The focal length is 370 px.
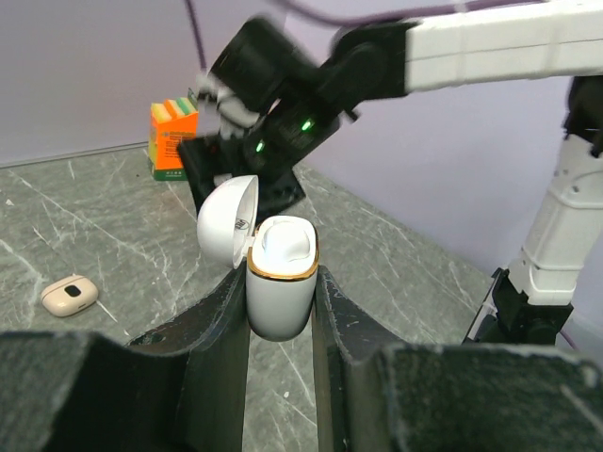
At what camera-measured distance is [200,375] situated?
64 millimetres

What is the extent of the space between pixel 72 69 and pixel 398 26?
1.948 feet

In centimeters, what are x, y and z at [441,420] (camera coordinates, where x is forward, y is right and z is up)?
(3.0, 1.2, -1.6)

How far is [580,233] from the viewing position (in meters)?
0.388

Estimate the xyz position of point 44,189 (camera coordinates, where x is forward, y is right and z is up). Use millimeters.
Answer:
(582, -408, 62)

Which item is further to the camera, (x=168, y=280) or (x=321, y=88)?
(x=168, y=280)

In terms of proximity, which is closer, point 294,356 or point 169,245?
point 294,356

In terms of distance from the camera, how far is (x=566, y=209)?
0.377 m

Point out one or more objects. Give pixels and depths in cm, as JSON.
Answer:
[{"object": "white charging case", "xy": [280, 282], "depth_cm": 10.8}]

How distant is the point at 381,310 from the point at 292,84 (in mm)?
386

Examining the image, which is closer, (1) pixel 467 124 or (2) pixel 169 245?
(2) pixel 169 245

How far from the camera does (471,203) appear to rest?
0.768 m

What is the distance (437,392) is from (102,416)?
0.113 ft

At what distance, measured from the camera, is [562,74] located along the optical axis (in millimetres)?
298

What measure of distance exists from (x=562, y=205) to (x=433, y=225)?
0.455 meters

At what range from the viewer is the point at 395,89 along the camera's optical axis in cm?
29.5

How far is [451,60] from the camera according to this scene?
0.939 feet

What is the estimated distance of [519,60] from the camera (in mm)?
288
